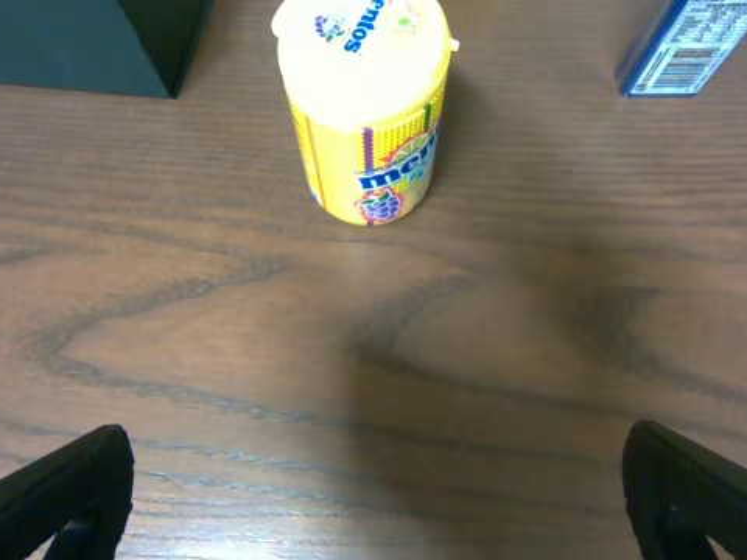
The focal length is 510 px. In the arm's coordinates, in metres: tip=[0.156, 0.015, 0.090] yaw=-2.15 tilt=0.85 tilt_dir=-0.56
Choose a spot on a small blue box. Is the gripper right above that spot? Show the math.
Small blue box: pixel (676, 56)
Where the gripper would land: (377, 483)
Gap right in the picture ~ 0.138 m
Gap up in the picture ~ 0.179 m
Picture right, in the arm's axes = (cos(yaw), sin(yaw)) = (cos(-2.15), sin(-2.15)) = (-0.547, -0.837)
Picture up, in the arm's axes = (-sin(yaw), cos(yaw)) = (0.837, -0.547)
Move = gap right * picture right + gap up * picture up = 0.138 * (-0.547, -0.837) + 0.179 * (0.837, -0.547) = (0.074, -0.213) m
New position = tip + move = (0.156, 0.015) + (0.074, -0.213) = (0.230, -0.198) m
Distance to move = sqrt(0.074**2 + (-0.213)**2) = 0.225 m
Lined up (within 0.02 m)? 0.225 >= 0.02, so no
